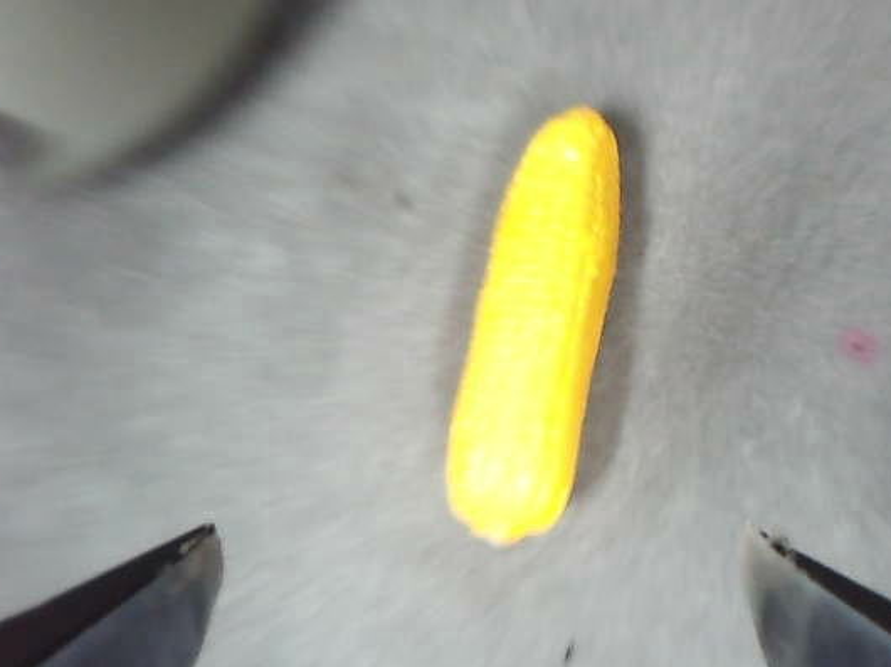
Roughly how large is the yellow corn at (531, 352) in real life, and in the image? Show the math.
Actual size ~ 13.9 cm
Edge pixels: (494, 543), (579, 108)
Apparent size = sqrt((579 - 494)**2 + (543 - 108)**2) = 443 px
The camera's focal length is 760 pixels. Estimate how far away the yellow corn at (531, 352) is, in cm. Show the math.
Distance from the camera = focal length * actual size / apparent size = 760 * 13.9 / 443 = 23.8 cm
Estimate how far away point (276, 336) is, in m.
0.280
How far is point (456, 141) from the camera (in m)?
0.270
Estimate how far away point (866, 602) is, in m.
0.105
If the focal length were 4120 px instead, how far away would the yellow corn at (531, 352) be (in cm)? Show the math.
Distance from the camera = focal length * actual size / apparent size = 4120 * 13.9 / 443 = 129.3 cm
